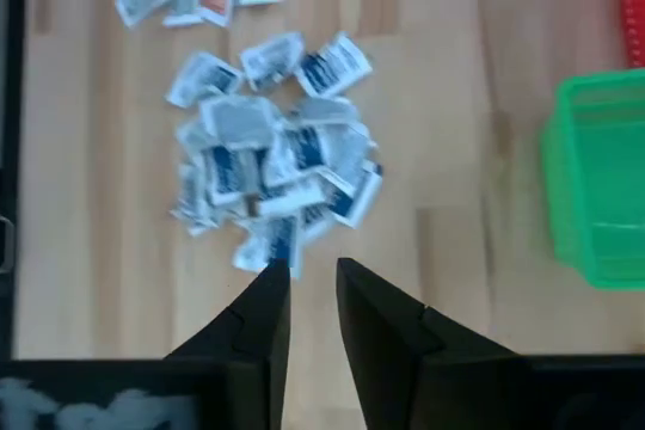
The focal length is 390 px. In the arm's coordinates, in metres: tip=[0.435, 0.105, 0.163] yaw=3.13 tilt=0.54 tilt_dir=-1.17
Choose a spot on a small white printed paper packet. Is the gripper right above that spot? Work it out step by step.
Small white printed paper packet: pixel (332, 67)
Going straight down, the gripper lands at: (355, 272)
Error right in the picture ~ -0.012 m
Error up in the picture ~ 0.146 m
Picture right, in the arm's axes = (cos(yaw), sin(yaw)) = (cos(3.13), sin(3.13)) = (-1.000, 0.012)
Picture up, in the arm's axes = (-sin(yaw), cos(yaw)) = (-0.012, -1.000)
Move = error right * picture right + error up * picture up = -0.012 * (-1.000, 0.012) + 0.146 * (-0.012, -1.000) = (0.010, -0.146) m
Goal = tip + move = (0.435, 0.105) + (0.010, -0.146) = (0.445, -0.041) m
Distance to move = sqrt(0.010**2 + (-0.146)**2) = 0.146 m
Lined up (within 0.02 m)? 0.146 >= 0.02, so no
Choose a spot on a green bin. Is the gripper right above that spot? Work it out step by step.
Green bin: pixel (606, 133)
Going straight down, the gripper lands at: (355, 272)
Error right in the picture ~ 0.162 m
Error up in the picture ~ 0.089 m
Picture right, in the arm's axes = (cos(yaw), sin(yaw)) = (cos(3.13), sin(3.13)) = (-1.000, 0.012)
Picture up, in the arm's axes = (-sin(yaw), cos(yaw)) = (-0.012, -1.000)
Move = error right * picture right + error up * picture up = 0.162 * (-1.000, 0.012) + 0.089 * (-0.012, -1.000) = (-0.163, -0.087) m
Goal = tip + move = (0.435, 0.105) + (-0.163, -0.087) = (0.272, 0.018) m
Distance to move = sqrt((-0.163)**2 + (-0.087)**2) = 0.185 m
Lined up (within 0.02 m)? 0.185 >= 0.02, so no
